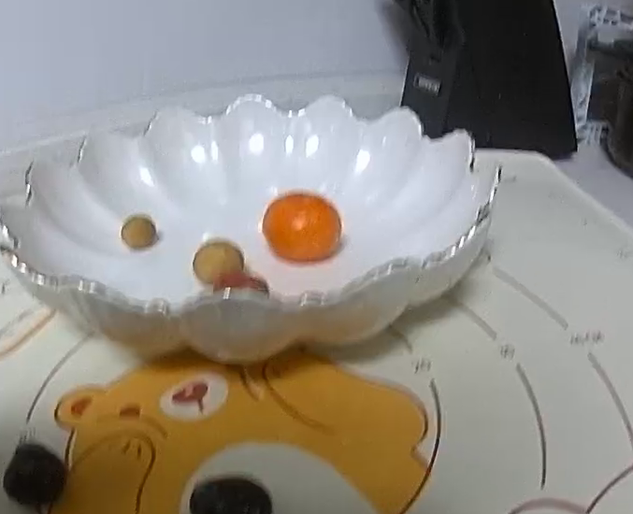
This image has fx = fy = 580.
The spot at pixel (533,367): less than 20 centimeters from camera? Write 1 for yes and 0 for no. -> 0
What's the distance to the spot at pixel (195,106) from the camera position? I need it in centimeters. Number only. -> 54.3
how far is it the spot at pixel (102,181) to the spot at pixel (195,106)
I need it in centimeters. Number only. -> 18.1
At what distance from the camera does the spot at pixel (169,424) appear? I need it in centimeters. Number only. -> 24.3
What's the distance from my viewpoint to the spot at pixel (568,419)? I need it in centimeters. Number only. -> 24.7
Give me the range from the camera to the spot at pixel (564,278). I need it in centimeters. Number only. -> 35.7
